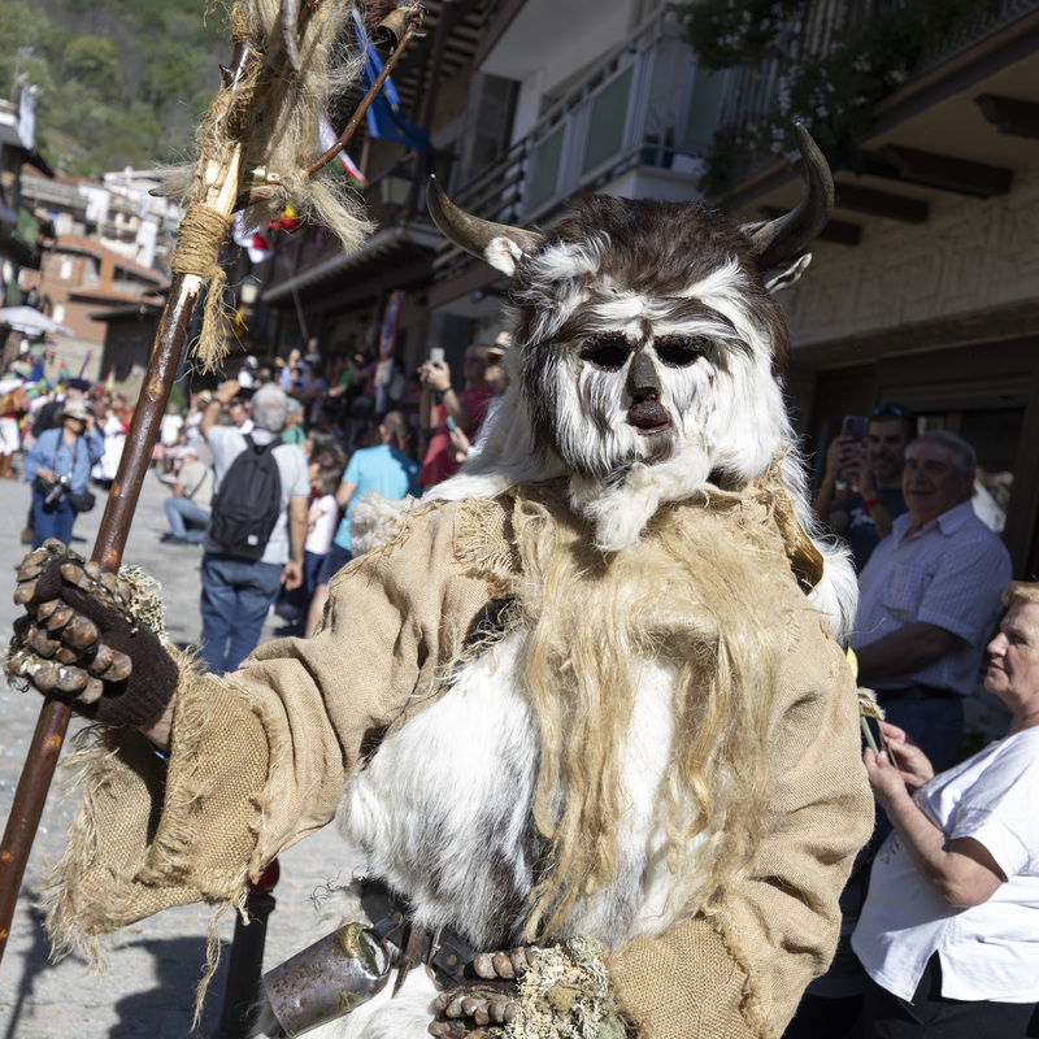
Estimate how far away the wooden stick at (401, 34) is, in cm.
201.0
